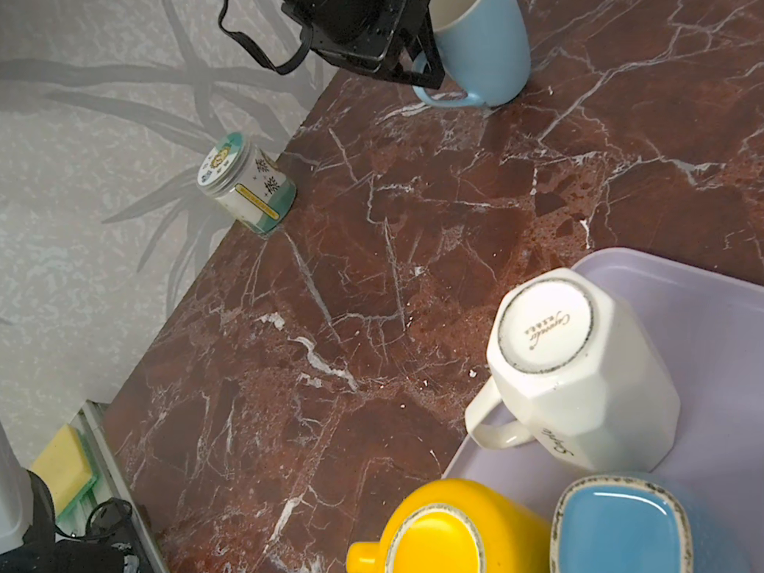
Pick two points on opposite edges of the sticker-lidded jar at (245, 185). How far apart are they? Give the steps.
True size ≈ 7.8 cm
Edges: (226, 210), (268, 157)
Size in pixels = sqrt((268 - 226)^2 + (210 - 157)^2) = 68 px
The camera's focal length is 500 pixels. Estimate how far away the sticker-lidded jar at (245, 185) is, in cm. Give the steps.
Depth = focal length * true size / size in pixels = 500 * 7.8 / 68 = 57.4 cm
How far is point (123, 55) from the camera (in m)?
0.614
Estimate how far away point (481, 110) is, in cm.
51.1
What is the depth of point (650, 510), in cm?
18.0
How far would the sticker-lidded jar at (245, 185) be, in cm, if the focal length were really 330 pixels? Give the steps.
Depth = focal length * true size / size in pixels = 330 * 7.8 / 68 = 37.9 cm
